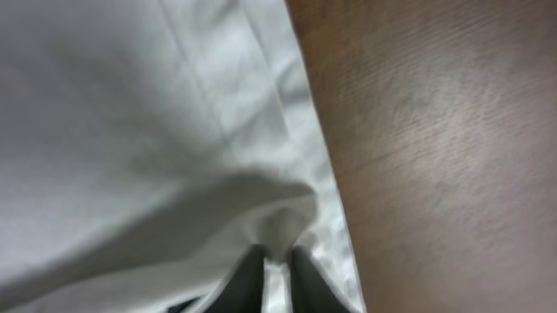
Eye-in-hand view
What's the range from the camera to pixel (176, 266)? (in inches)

5.7in

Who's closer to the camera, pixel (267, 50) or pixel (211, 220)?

pixel (267, 50)

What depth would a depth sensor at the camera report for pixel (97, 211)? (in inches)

5.0in

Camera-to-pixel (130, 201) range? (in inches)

4.9in

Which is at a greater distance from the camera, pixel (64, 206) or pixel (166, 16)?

pixel (64, 206)

